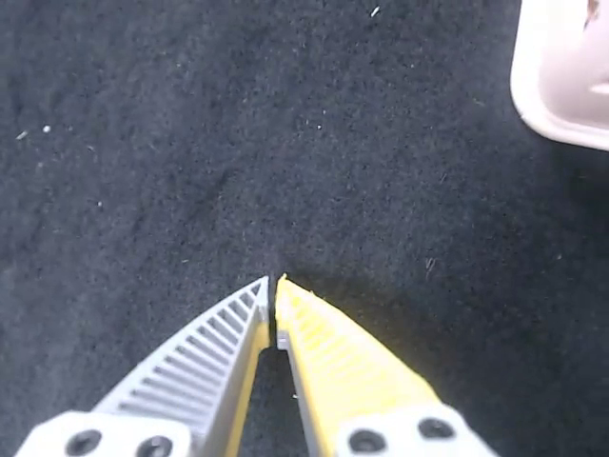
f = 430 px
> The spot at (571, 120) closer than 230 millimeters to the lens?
yes
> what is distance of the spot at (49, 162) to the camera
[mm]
about 135 millimeters
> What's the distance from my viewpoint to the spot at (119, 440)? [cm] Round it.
about 7 centimeters
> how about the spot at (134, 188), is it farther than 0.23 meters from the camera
no
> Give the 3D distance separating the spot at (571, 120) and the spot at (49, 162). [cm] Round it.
about 16 centimeters
